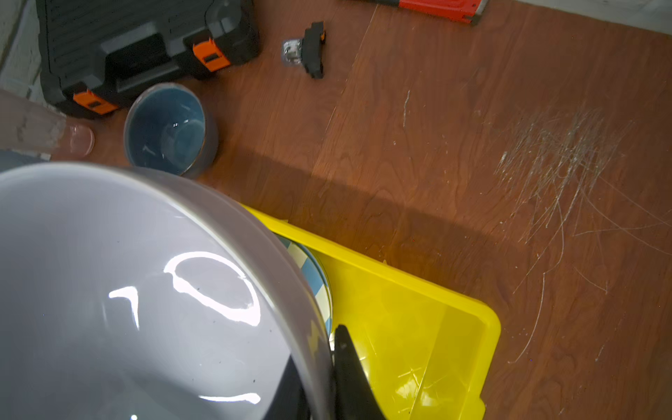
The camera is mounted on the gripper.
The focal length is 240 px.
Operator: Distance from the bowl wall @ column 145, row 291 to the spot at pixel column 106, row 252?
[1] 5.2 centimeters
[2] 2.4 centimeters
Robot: 2
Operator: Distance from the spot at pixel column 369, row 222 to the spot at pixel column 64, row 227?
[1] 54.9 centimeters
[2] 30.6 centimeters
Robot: 2
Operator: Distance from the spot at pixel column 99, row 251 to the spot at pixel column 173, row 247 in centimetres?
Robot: 2.8 centimeters
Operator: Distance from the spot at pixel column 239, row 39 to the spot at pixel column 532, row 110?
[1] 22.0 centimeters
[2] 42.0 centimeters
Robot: 2
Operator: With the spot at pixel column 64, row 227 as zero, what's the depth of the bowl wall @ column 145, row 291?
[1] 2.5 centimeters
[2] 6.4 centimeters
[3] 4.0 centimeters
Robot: 1
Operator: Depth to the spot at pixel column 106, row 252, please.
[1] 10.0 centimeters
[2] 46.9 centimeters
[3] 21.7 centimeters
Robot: 1
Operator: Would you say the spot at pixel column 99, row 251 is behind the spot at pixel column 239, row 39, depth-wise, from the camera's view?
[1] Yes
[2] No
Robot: 2
